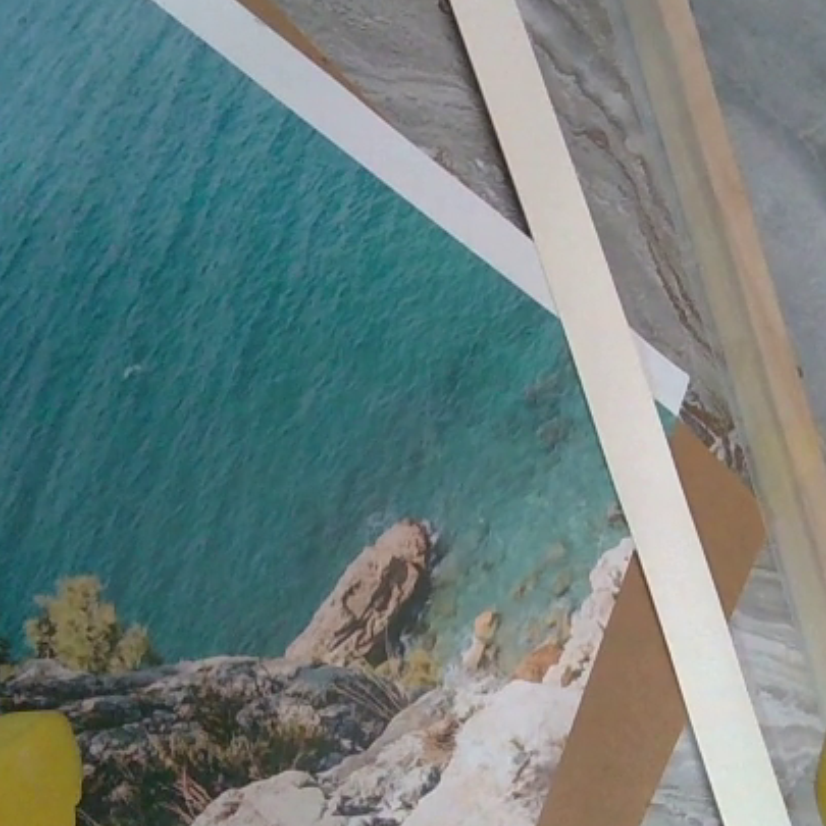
gripper to the brown backing board at <631, 725>: go left or go right? Reply in plain English.
=> With respect to the fingers, the brown backing board at <631, 725> is located on the right.
how far do the fingers have to go forward to get to the brown backing board at <631, 725>
Reply in plain English.
=> The forward offset of the brown backing board at <631, 725> from the gripper's fingertips along the approach axis is 9.7 cm.
